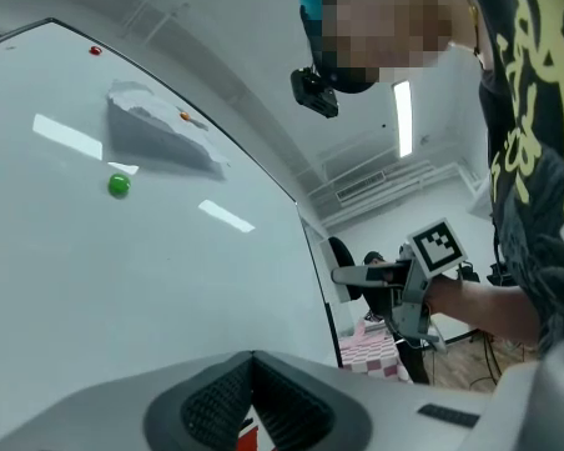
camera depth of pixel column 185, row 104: 19 in
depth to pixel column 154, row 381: 2 in
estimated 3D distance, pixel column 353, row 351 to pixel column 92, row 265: 60 in
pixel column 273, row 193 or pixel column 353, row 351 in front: pixel column 273, row 193
